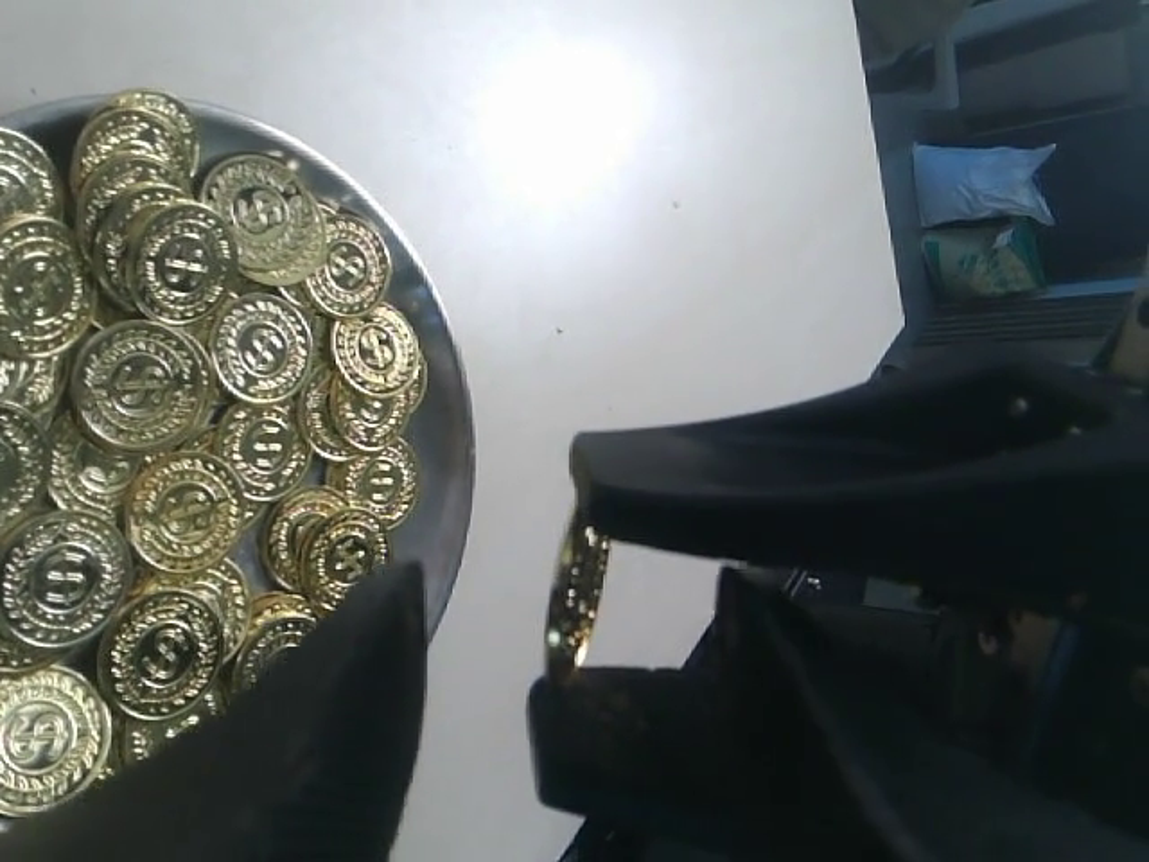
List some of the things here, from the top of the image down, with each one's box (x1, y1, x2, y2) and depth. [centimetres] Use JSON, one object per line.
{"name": "round metal tray", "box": [0, 97, 474, 634], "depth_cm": 32.4}
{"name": "white plastic packet", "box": [912, 144, 1056, 228], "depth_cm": 307.0}

